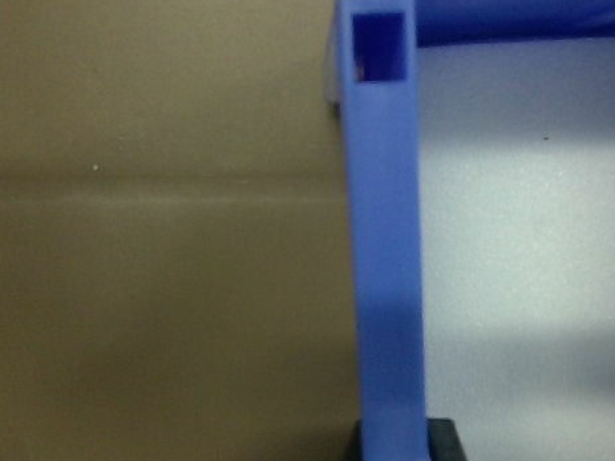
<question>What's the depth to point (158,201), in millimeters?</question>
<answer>Measured from the camera, point (158,201) is 253 millimeters away.</answer>
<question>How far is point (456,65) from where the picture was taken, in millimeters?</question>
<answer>Point (456,65) sits 216 millimeters from the camera.</answer>
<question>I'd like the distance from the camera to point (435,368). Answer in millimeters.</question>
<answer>By my estimate, point (435,368) is 231 millimeters from the camera.</answer>
